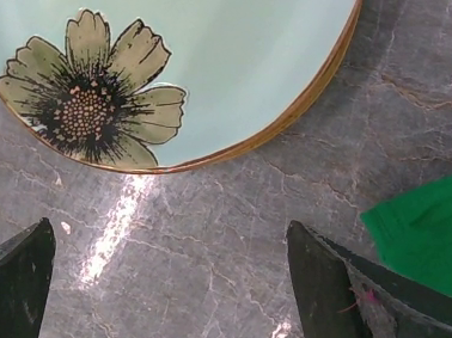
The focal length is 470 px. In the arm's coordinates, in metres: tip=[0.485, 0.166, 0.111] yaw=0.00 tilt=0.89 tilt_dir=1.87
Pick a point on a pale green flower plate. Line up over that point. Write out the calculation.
Pale green flower plate: at (160, 23)
Going straight down, the gripper lands at: (233, 206)
Error right in the image ≈ -0.030 m
Error up in the image ≈ 0.089 m
Image right, in the arm's axes = (cos(yaw), sin(yaw)) = (cos(0.00), sin(0.00)) = (1.000, 0.000)
Image up, in the arm's axes = (-sin(yaw), cos(yaw)) = (0.000, 1.000)
Move = error right × image right + error up × image up = -0.030 × (1.000, 0.000) + 0.089 × (0.000, 1.000) = (-0.030, 0.089) m
Goal = tip + move = (0.485, 0.166) + (-0.030, 0.089) = (0.455, 0.255) m
Distance to move = √((-0.030)² + 0.089²) = 0.094 m
Already lined up (within 0.02 m)? 0.094 ≥ 0.02, so no
